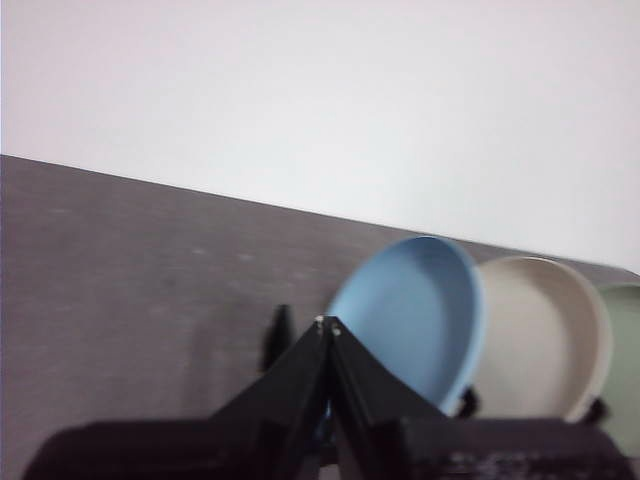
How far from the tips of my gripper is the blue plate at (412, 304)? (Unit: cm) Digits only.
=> 32.4
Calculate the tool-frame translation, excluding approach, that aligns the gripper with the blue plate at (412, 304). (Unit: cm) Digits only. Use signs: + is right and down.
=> 8.3, 14.2
